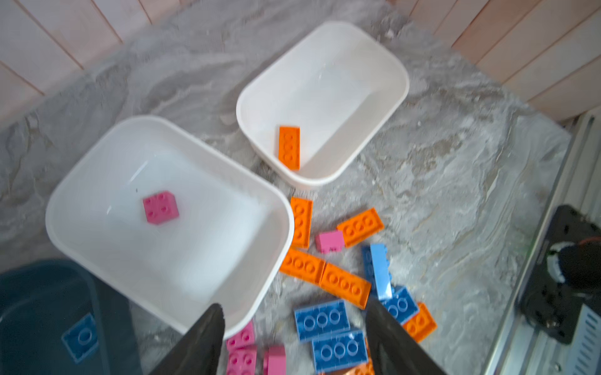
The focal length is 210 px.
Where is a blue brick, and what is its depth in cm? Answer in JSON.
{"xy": [80, 337], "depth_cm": 22.5}
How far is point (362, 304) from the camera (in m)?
0.276
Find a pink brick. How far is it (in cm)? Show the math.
Location: (160, 208)
Edge pixels: (157, 193), (164, 222)
Span in pixels = √((164 − 157)² + (222 − 193)²) = 30 px
Physical span ≈ 3.6 cm
Distance from the camera = focal length × physical span ÷ span in pixels = 210 × 3.6 ÷ 30 = 25.2 cm
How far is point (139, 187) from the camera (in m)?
0.292
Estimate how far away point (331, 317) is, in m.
0.266
